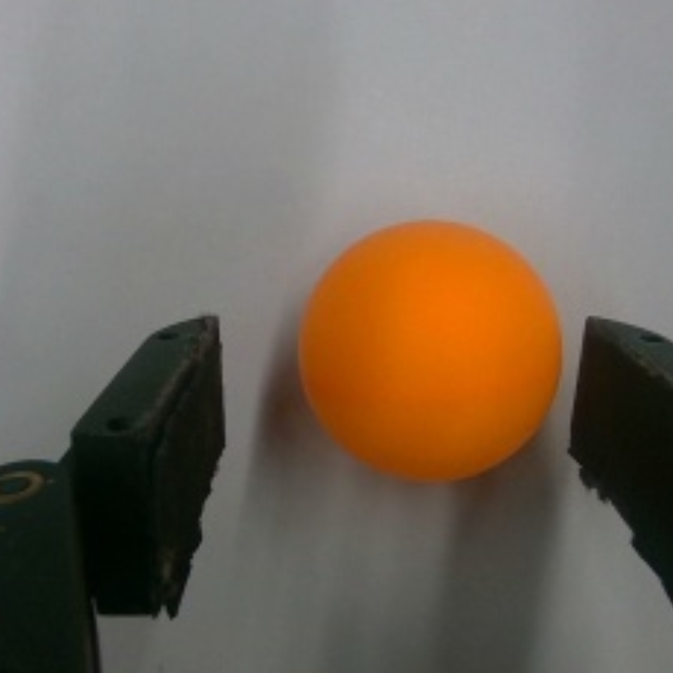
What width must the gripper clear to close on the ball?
approximately 39 millimeters
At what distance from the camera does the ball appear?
approximately 88 millimeters
